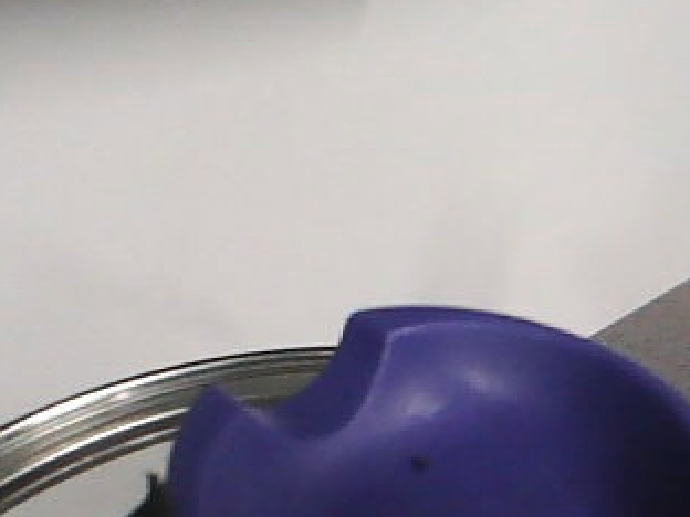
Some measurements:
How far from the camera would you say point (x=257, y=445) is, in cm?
12 cm or so.
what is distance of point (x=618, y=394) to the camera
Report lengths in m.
Maybe 0.13 m.
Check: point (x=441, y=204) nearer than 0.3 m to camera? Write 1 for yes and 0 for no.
0
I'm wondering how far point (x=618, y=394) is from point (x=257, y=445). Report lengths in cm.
That's roughly 4 cm.
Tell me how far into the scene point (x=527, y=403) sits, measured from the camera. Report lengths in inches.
That's 5 in.
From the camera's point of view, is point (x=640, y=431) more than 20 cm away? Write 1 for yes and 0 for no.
0
